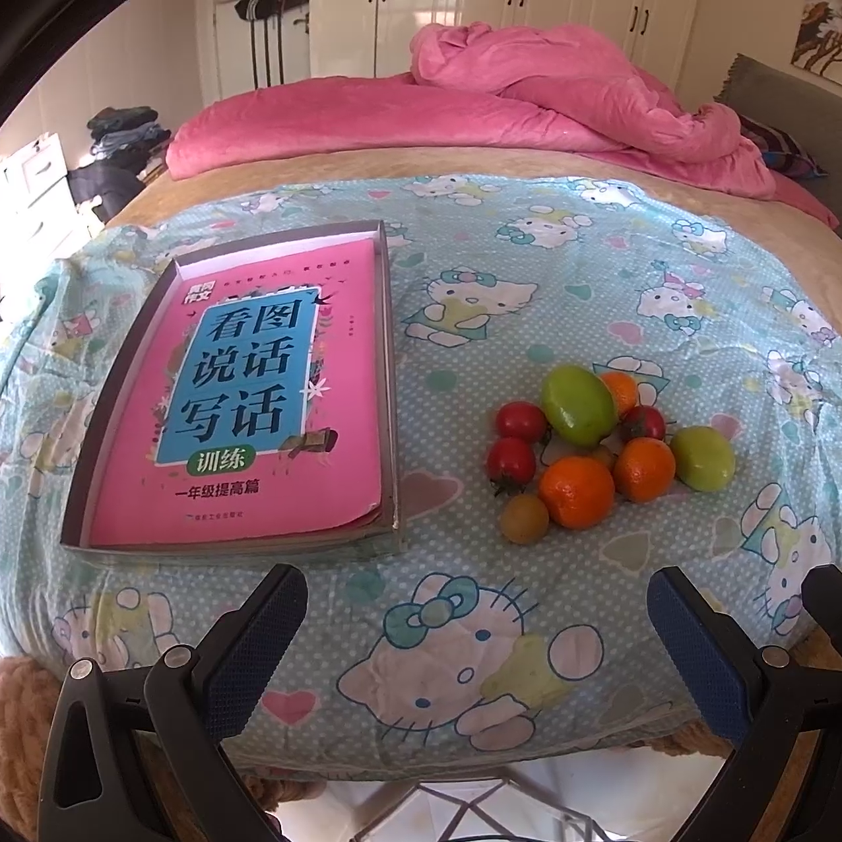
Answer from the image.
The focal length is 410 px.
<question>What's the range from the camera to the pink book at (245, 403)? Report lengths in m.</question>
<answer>0.240 meters</answer>
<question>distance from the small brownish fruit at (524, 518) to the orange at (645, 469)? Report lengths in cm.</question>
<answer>7.8 centimeters</answer>
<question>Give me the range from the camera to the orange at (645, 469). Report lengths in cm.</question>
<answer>22.5 centimeters</answer>
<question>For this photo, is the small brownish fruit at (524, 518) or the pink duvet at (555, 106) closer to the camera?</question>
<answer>the small brownish fruit</answer>
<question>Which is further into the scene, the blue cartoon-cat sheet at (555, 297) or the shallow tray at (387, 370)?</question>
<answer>the blue cartoon-cat sheet</answer>
